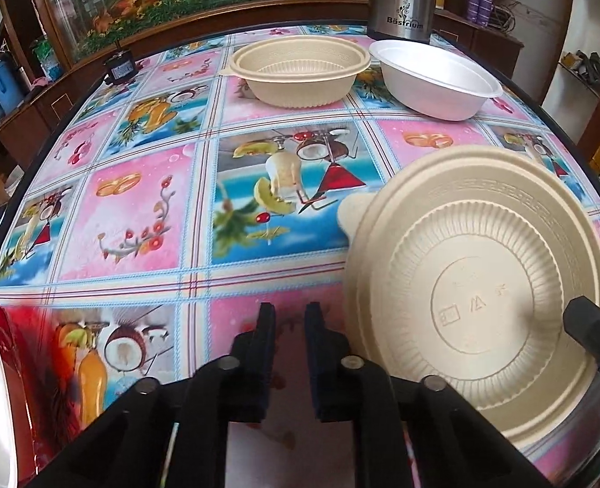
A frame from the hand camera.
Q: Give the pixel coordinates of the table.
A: column 140, row 215
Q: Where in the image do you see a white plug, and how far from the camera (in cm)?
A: I can't find the white plug in this picture.
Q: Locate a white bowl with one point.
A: column 434, row 79
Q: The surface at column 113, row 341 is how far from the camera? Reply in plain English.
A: I'd estimate 13.3 centimeters.
